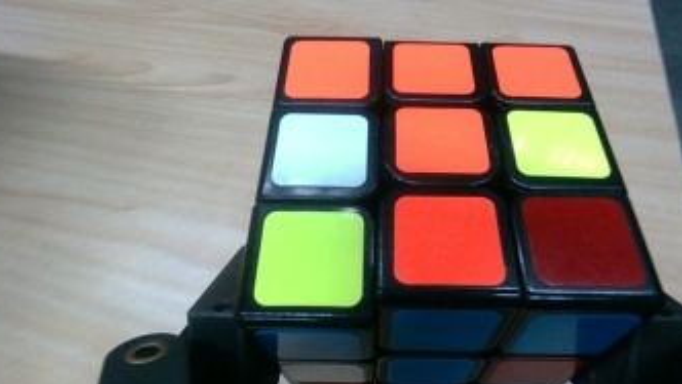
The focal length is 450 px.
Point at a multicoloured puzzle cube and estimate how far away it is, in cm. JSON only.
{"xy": [450, 272], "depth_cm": 5.7}
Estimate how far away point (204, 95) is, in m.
0.230
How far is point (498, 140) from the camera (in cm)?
6.9
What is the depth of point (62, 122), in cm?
21.8
